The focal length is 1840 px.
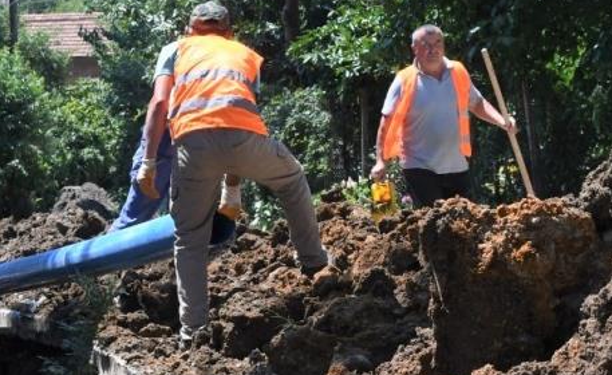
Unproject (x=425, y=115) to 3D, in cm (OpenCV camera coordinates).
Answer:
(70, -42, 1088)

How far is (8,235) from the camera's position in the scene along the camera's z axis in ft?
54.1

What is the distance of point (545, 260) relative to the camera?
7.16 metres

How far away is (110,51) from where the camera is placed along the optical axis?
149 feet

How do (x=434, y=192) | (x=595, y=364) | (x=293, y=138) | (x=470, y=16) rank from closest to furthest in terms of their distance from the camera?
(x=595, y=364), (x=434, y=192), (x=470, y=16), (x=293, y=138)

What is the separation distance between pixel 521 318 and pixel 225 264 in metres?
4.30

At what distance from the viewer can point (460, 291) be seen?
725cm

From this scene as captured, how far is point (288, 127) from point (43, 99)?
37.3 ft

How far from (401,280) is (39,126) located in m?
28.0

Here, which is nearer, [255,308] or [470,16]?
[255,308]

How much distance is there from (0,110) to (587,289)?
29348 mm

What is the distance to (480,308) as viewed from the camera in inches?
284

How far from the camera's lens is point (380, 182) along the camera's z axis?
11115 millimetres

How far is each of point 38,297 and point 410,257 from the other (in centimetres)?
432

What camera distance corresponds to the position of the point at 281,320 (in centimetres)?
896

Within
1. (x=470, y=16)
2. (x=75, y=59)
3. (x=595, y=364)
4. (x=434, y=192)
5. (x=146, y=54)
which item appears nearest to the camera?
(x=595, y=364)

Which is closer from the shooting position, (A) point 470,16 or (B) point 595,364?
(B) point 595,364

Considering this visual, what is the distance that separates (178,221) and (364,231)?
1918mm

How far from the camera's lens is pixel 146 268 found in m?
12.0

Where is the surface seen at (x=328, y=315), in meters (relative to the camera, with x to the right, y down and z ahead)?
(0.11, 0.60, 8.67)

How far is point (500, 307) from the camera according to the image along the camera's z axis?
7188 millimetres

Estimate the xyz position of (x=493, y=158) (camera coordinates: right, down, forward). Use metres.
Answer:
(1.93, -0.30, 19.15)

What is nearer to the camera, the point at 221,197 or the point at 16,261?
the point at 221,197
